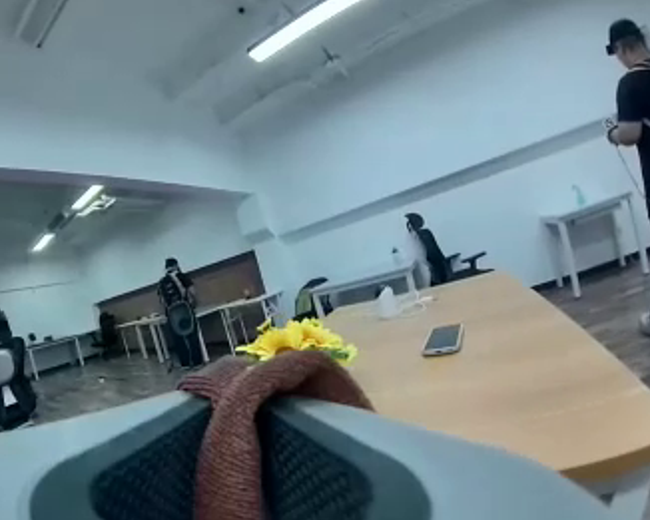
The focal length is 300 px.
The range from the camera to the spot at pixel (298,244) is 4.00 metres.
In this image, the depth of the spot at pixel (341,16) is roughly 2.60 metres.
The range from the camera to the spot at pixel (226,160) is 3.47 metres.
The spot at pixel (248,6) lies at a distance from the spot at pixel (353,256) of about 2.96 metres.
